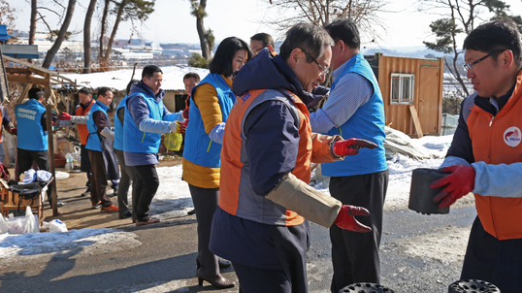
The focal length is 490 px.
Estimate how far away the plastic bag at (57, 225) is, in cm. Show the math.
Endpoints: (47, 226), (66, 226)
Real span ~ 23.2 cm
Apparent span = 66 - 47 = 19 px
Depth = focal length * real span / apparent span = 490 * 23.2 / 19 = 598.3 cm
